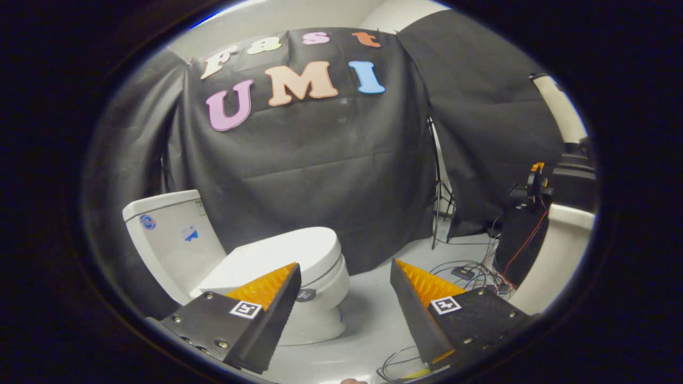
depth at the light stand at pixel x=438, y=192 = 1010 millimeters.
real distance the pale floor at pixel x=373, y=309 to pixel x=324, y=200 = 603 millimeters.
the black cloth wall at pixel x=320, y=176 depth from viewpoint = 793 millimeters.
